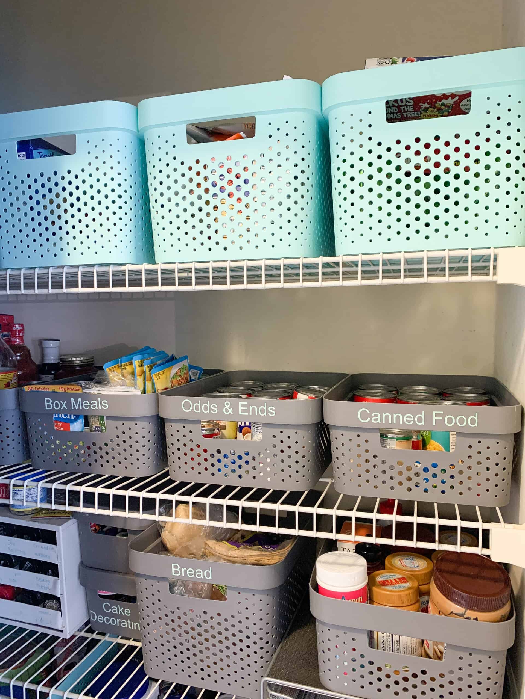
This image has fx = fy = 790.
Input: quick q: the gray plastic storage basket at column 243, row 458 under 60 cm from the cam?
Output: no
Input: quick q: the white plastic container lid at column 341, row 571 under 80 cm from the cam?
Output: no
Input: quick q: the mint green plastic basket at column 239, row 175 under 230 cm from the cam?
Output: yes
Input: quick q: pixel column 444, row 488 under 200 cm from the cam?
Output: yes
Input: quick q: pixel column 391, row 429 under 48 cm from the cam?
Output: no
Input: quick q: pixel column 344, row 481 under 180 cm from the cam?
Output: yes
